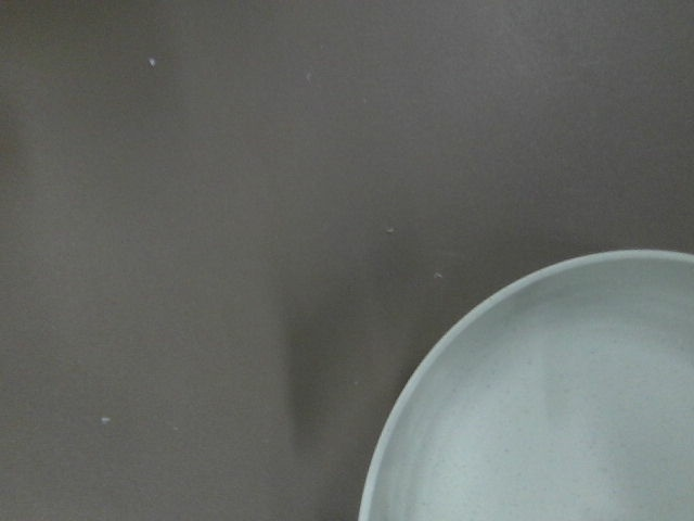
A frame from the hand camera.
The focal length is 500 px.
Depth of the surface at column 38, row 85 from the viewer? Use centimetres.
The surface at column 38, row 85 lies at roughly 19.1 cm from the camera.
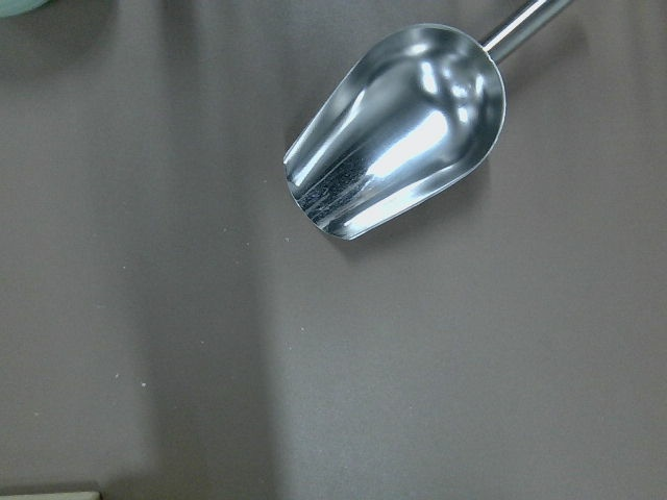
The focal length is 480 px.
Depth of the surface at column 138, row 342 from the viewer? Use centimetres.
The surface at column 138, row 342 lies at roughly 33.5 cm from the camera.
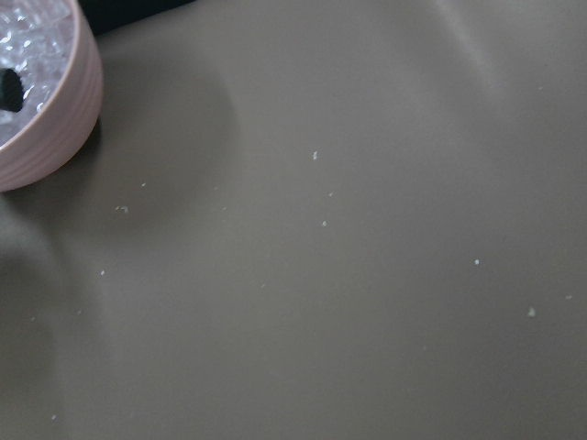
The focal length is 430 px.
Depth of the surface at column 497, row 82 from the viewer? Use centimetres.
The surface at column 497, row 82 lies at roughly 35.0 cm from the camera.
